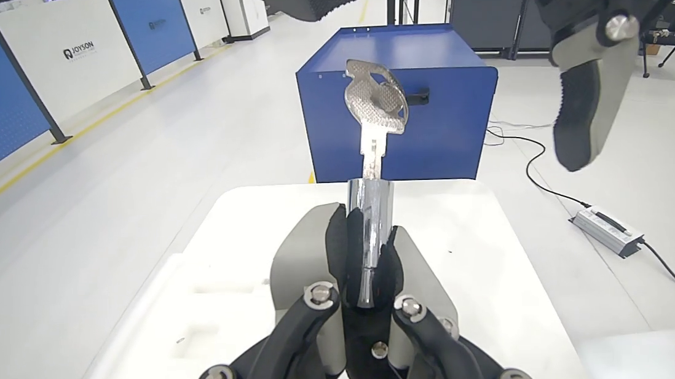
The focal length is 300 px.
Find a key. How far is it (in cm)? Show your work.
Position in the image: (379, 106)
Endpoints: (357, 120), (408, 109)
Span in the image = √((408 − 357)² + (120 − 109)²) = 52 px
Real span ≈ 2.3 cm
Distance from the camera = focal length × real span / span in the image = 300 × 2.3 / 52 = 13.3 cm
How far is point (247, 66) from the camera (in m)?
3.99
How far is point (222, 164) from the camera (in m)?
2.01
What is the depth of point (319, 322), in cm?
8.2
